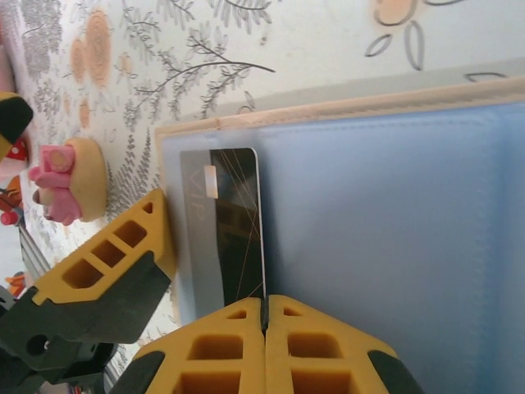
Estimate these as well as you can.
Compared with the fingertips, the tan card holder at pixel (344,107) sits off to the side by 0.022 m to the right.
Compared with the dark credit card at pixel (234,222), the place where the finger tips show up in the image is lower.
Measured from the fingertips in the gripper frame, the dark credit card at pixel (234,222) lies 0.011 m to the left, 0.015 m up and 0.027 m forward.
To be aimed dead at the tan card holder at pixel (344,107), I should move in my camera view up.
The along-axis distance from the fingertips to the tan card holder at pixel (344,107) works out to 0.022 m.
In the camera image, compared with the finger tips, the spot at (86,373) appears lower.
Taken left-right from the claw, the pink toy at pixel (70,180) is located 0.130 m to the left.
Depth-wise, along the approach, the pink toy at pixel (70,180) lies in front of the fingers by 0.128 m.
